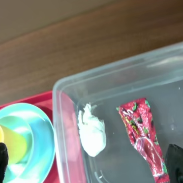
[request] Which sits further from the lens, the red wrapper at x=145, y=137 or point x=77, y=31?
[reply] It would be point x=77, y=31.
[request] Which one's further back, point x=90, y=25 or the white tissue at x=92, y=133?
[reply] Point x=90, y=25, I'd say.
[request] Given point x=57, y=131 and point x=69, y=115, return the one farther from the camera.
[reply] Point x=69, y=115 sits farther back.
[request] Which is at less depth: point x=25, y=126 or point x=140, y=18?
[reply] That's point x=25, y=126.
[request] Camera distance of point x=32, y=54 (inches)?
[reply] The camera is 17 inches from point x=32, y=54.
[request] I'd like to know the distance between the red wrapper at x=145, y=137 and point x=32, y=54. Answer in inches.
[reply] Best guess: 13 inches.
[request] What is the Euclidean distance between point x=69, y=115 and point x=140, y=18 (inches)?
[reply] roughly 11 inches
